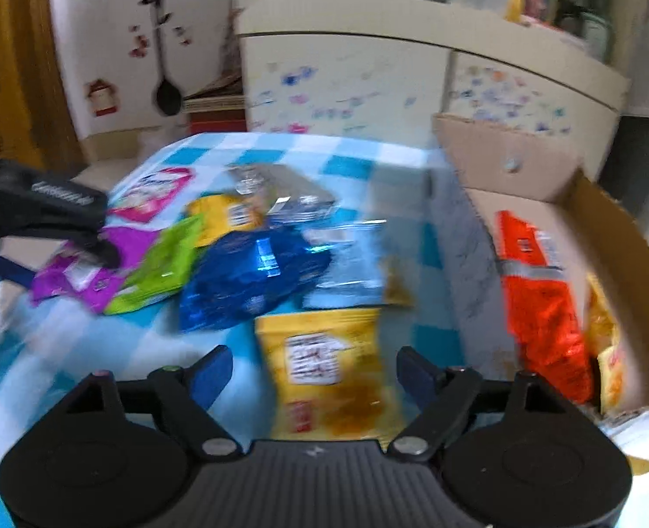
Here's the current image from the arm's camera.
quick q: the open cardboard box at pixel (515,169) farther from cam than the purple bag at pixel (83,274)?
Yes
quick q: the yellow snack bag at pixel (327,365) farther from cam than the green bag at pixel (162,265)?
No
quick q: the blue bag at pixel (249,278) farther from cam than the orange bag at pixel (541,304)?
Yes
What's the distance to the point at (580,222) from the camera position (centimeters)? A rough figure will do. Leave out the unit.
28
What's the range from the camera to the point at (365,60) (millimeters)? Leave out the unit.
340
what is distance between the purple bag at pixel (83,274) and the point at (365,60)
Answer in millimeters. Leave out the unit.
371
